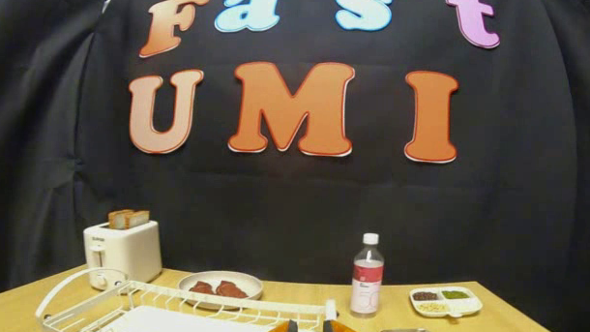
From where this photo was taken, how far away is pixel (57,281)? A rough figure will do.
Roughly 58 cm.
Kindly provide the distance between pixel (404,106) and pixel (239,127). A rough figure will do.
Roughly 48 cm.
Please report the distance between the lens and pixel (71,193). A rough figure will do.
Roughly 90 cm.
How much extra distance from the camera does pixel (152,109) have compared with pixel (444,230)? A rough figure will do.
Roughly 15 cm.
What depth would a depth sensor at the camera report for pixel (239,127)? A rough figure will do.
Roughly 91 cm.
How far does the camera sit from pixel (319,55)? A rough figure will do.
Roughly 89 cm.
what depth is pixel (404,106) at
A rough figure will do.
Roughly 85 cm.
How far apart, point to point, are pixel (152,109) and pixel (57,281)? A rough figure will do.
Roughly 67 cm.
